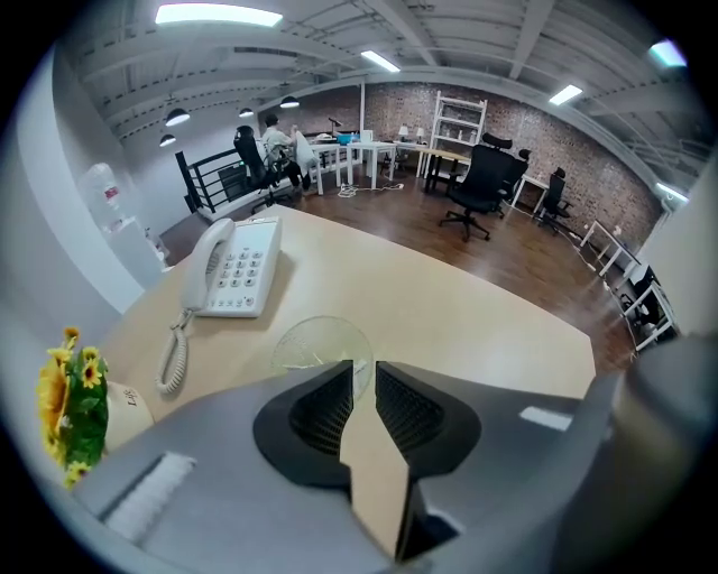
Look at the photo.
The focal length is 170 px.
Measured from the camera, the point at x=242, y=187 is 2.50 metres away.
Depth comparison of the point at x=491, y=182 and the point at x=296, y=203: the farther is the point at x=296, y=203.
The point at x=210, y=265 appears at a camera distance of 0.24 metres.
The distance of the point at x=296, y=203 from the point at x=210, y=265 is about 2.62 metres.
Measured point to point, the point at x=390, y=181 and the point at x=240, y=302 are 3.88 metres apart.
In camera coordinates, the point at x=240, y=302 has a depth of 0.23 metres.
